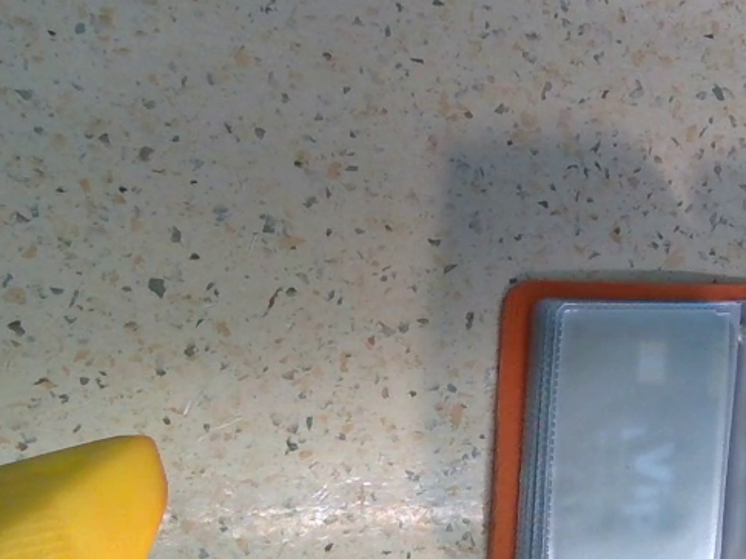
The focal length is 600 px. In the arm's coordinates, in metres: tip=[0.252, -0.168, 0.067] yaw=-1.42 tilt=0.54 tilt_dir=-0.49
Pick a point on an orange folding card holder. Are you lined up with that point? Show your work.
Orange folding card holder: at (523, 296)
Going straight down, the gripper lands at: (380, 383)
Offset right in the image ~ 0.036 m
Offset up in the image ~ 0.020 m
Image right, in the arm's axes = (cos(yaw), sin(yaw)) = (cos(-1.42), sin(-1.42)) = (0.150, -0.989)
Image up, in the arm's axes = (-sin(yaw), cos(yaw)) = (0.989, 0.150)
Move = offset right * image right + offset up * image up = 0.036 * (0.150, -0.989) + 0.020 * (0.989, 0.150) = (0.025, -0.033) m
Goal = tip + move = (0.252, -0.168) + (0.025, -0.033) = (0.277, -0.201) m
Distance to move = sqrt(0.025**2 + (-0.033)**2) = 0.041 m
Lined up (within 0.02 m)? 0.041 >= 0.02, so no
